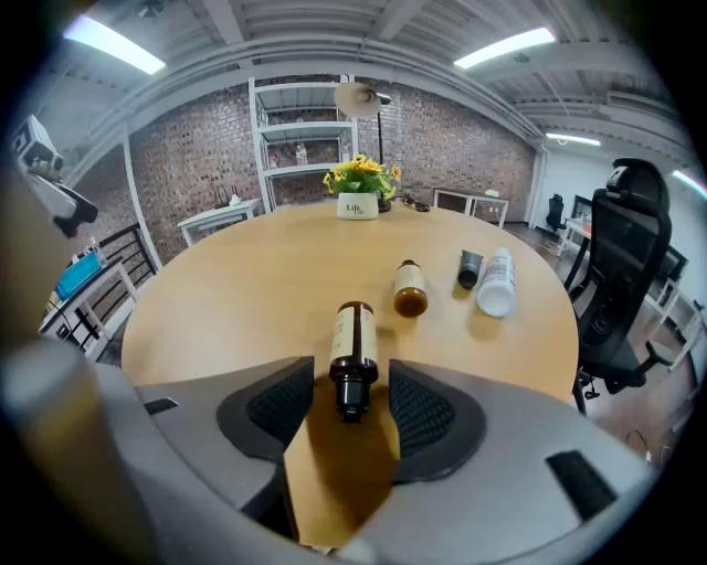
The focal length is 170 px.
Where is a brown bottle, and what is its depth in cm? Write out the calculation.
Position in the image: (355, 351)
Edge pixels: (330, 361), (377, 361)
Size in pixels = 377 - 330 = 47 px
Real size ≈ 2.8 cm
Depth = focal length * real size / size in pixels = 170 * 2.8 / 47 = 10.1 cm
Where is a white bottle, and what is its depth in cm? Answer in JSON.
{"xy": [498, 284], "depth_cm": 13.1}
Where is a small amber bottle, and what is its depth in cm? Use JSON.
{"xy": [411, 290], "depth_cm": 14.2}
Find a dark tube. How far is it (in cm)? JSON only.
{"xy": [470, 269], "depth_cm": 17.1}
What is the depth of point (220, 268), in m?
0.267
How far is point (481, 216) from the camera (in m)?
3.095
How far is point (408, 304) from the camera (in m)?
0.145
